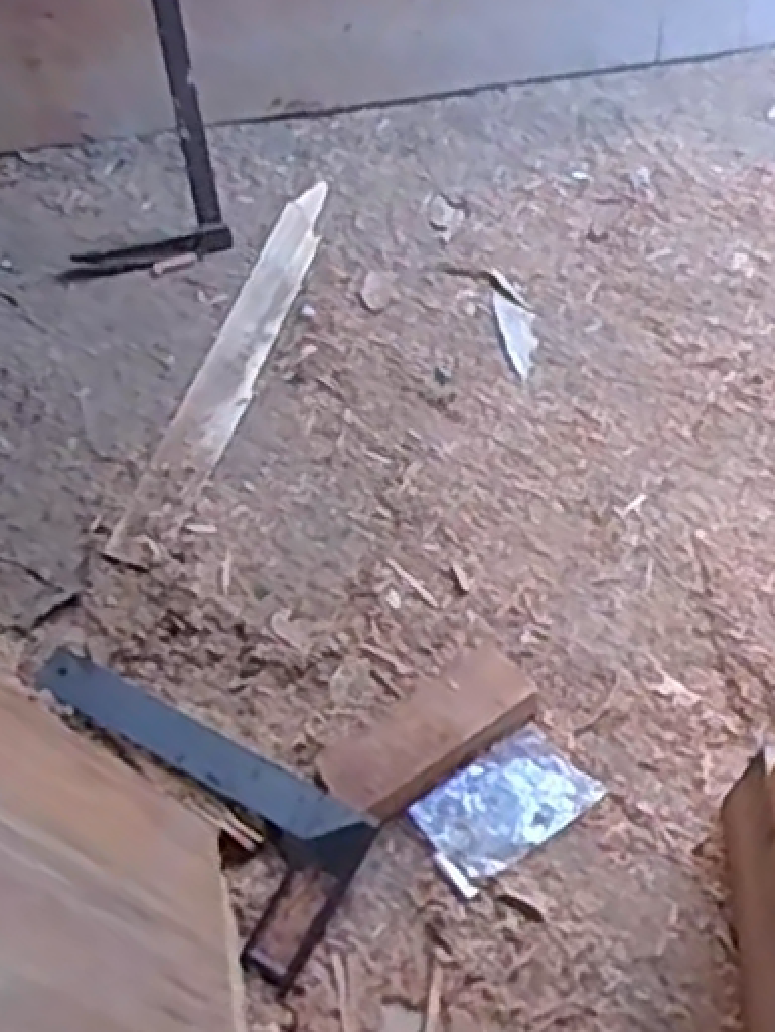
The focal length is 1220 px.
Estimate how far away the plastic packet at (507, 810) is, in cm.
92.0
